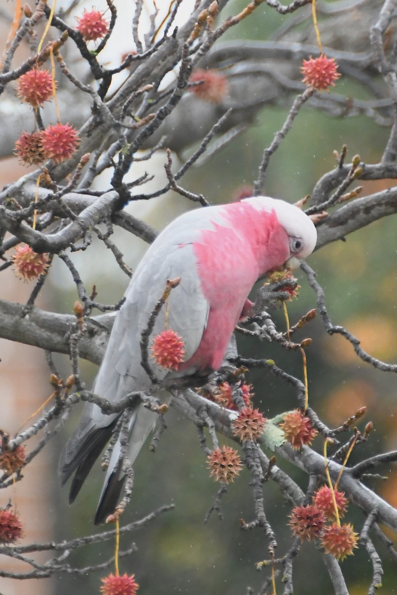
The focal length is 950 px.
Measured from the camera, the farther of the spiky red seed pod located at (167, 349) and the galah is the galah.
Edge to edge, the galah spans 111 millimeters.
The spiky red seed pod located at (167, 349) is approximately 30 millimeters in width.
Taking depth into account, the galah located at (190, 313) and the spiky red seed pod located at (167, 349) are 174 millimeters apart.
